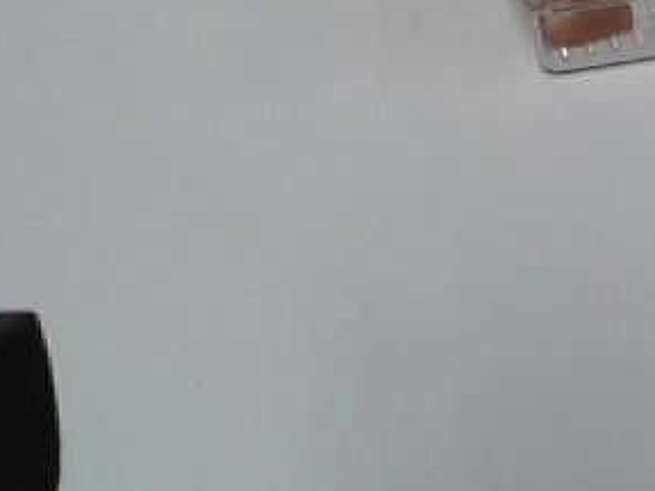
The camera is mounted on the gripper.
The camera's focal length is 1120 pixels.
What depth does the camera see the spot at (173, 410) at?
Roughly 40.8 centimetres from the viewpoint.
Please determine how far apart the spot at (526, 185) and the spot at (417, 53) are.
It's about 8.6 centimetres.
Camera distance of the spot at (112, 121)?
48.6 centimetres from the camera.
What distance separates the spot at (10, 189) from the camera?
The spot at (10, 189) sits about 47.4 centimetres away.
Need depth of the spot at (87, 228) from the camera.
Close to 45.7 centimetres.
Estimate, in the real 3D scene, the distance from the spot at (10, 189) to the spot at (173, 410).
That's roughly 12.7 centimetres.
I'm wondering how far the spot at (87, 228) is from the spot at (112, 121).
They're about 5.3 centimetres apart.
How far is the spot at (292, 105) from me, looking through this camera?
47.6 centimetres or so.
